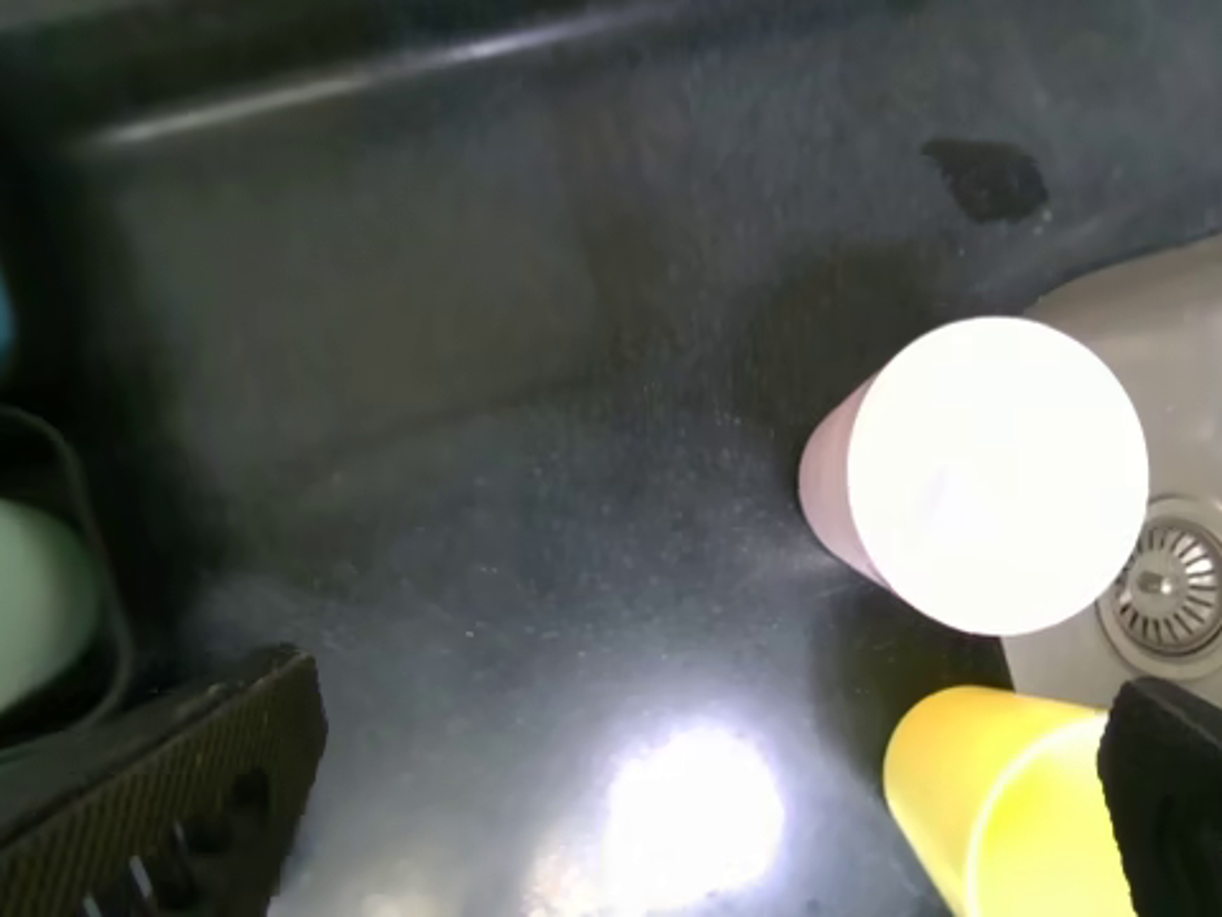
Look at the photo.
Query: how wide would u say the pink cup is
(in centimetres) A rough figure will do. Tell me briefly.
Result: The pink cup: about 8 centimetres.
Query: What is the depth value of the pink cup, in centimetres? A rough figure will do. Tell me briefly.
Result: Close to 20 centimetres.
